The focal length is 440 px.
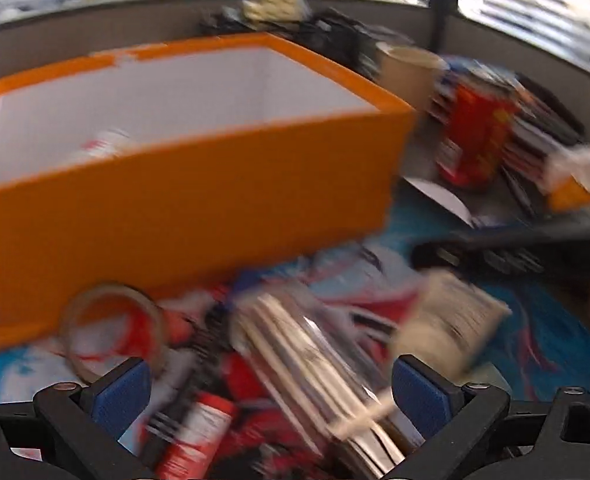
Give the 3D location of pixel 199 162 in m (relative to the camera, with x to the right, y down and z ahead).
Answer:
(-0.046, -0.038, 0.207)

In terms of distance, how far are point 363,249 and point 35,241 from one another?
21.8cm

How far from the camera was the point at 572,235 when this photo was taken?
140 millimetres

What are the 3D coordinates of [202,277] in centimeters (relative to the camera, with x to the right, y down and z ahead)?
(-5.5, 2.2, 25.4)

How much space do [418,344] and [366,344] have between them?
42 mm

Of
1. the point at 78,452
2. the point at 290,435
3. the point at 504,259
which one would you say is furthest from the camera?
the point at 290,435

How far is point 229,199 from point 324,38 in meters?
0.369

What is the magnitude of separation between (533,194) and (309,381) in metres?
0.357

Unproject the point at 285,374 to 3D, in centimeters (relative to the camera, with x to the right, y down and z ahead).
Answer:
(-0.4, 6.1, 19.2)

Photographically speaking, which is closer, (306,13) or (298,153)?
(298,153)

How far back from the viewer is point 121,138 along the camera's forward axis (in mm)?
305

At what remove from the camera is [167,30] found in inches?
18.70

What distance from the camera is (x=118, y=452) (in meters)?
0.067

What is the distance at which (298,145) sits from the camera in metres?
0.235

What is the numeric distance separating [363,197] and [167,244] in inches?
5.37

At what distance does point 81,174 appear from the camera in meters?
0.177

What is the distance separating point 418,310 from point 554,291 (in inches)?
6.06

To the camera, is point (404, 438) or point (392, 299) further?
point (392, 299)

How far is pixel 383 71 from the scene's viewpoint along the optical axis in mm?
460

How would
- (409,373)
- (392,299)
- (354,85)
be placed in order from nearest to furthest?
(409,373) → (392,299) → (354,85)

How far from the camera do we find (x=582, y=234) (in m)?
0.137

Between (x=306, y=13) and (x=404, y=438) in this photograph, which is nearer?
(x=404, y=438)

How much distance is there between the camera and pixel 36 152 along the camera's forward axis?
1.085 ft
